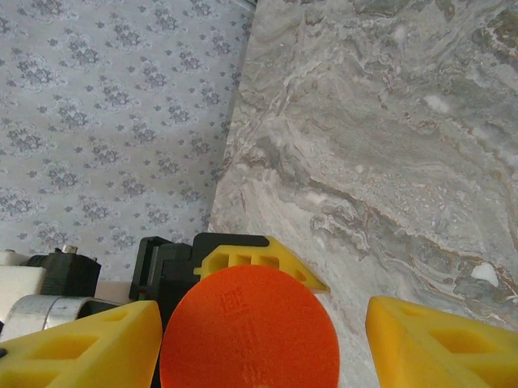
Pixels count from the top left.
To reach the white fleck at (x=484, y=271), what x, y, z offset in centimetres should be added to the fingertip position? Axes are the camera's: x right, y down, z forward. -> [20.5, 3.5, 19.4]
